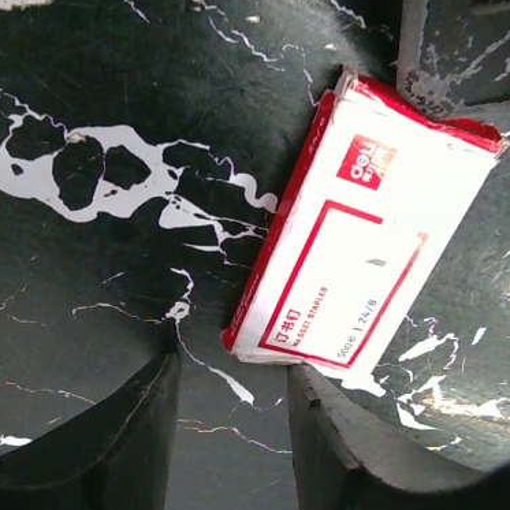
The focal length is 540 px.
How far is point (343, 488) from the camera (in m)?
0.075
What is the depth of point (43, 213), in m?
0.126
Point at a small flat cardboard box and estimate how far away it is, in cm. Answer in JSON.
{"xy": [361, 235], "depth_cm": 12.2}
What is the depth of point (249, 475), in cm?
17.7
